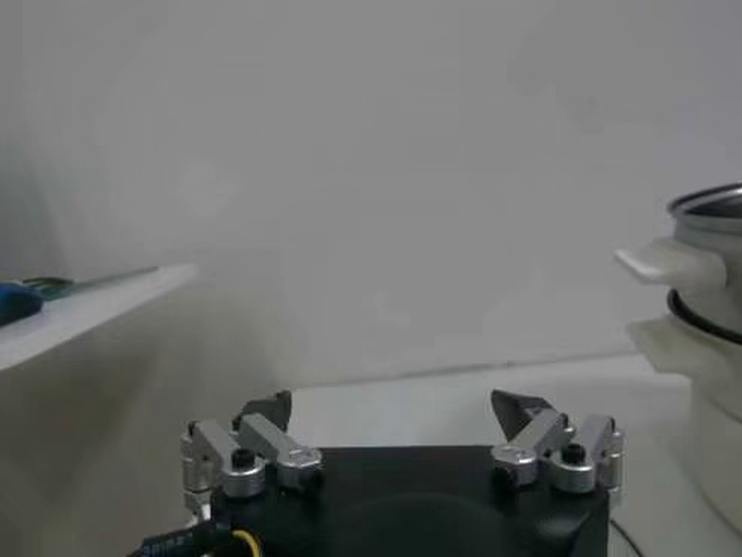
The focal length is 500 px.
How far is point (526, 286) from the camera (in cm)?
65.3
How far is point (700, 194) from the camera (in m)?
0.402
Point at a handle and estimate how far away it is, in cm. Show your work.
Position in the image: (673, 264)
Edge pixels: (615, 252), (725, 274)
Size in pixels = √((725 − 615)² + (274 − 252)²) = 112 px
Real size ≈ 7.4 cm
Depth = focal length × real size / size in pixels = 500 × 7.4 / 112 = 33.0 cm
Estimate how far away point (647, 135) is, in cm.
59.2
